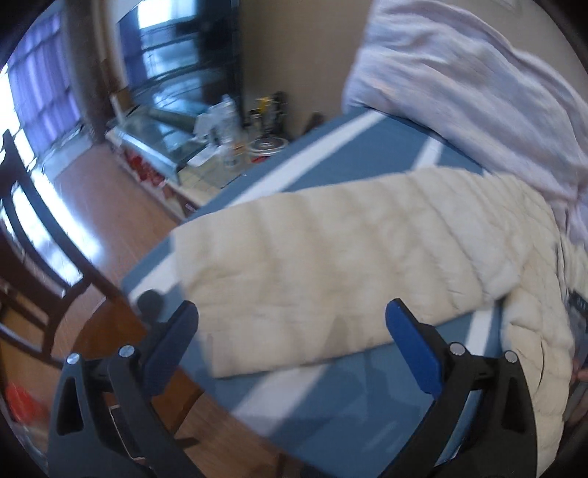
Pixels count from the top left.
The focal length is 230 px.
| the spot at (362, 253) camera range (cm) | 20 |
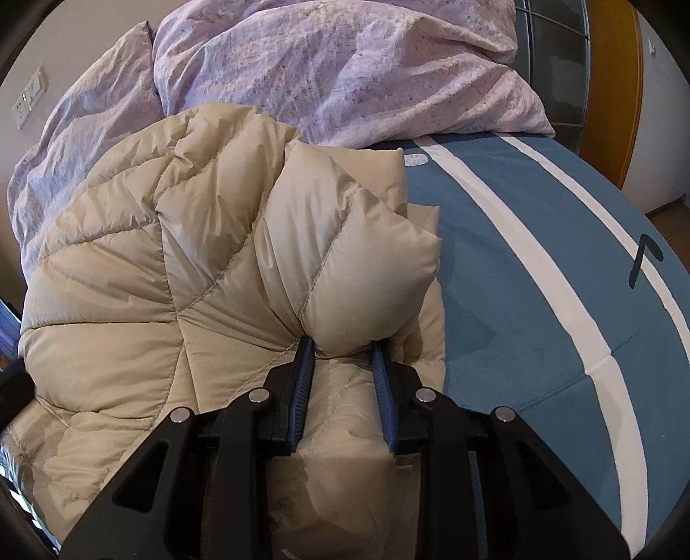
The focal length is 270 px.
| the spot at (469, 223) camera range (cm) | 19 |
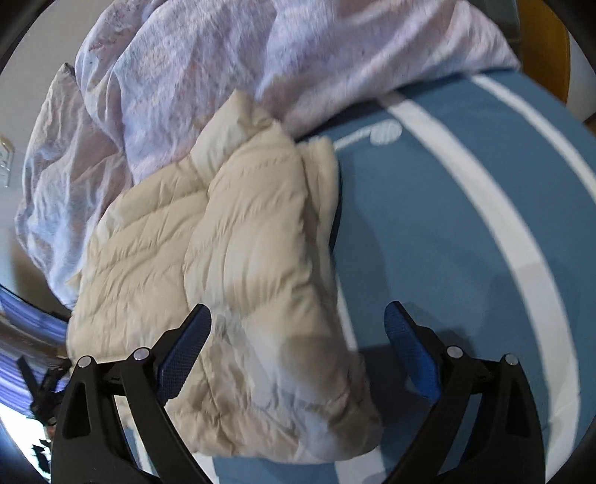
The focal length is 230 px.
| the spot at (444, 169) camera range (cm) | 14 |
